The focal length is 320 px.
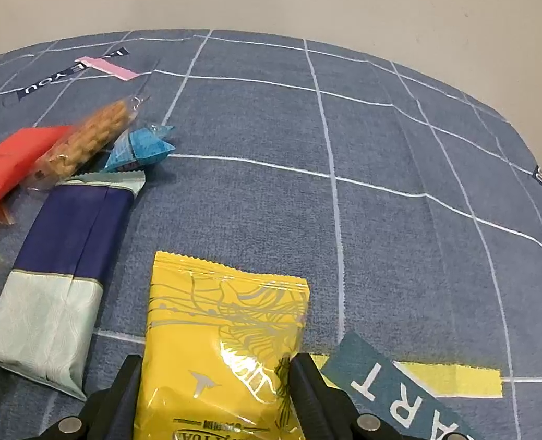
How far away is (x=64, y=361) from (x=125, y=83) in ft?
0.866

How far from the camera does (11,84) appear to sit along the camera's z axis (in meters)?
0.281

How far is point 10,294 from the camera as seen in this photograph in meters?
0.111

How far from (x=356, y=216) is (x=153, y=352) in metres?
0.142

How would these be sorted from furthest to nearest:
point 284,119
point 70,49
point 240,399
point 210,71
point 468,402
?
point 70,49, point 210,71, point 284,119, point 468,402, point 240,399

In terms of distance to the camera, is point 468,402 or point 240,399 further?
point 468,402

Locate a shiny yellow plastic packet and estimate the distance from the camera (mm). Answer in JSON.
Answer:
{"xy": [224, 379], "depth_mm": 99}

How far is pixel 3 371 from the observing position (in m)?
0.099

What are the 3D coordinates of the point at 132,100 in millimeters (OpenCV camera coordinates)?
(-115, -110, 250)

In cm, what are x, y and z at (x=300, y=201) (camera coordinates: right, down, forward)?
(1.8, -1.1, 19.5)

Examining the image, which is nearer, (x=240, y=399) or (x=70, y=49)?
(x=240, y=399)

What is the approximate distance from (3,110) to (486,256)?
1.509ft

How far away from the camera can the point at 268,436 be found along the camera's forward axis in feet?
0.302

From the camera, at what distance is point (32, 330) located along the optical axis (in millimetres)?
103

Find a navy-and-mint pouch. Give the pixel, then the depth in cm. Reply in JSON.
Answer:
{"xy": [62, 285], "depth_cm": 12.0}

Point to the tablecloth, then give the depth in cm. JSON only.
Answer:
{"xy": [401, 248], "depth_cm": 18.5}

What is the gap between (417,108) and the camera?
1.060 ft

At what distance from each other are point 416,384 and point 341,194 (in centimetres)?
12.2

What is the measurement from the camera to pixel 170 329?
0.108m

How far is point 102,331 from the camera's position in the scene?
0.408ft
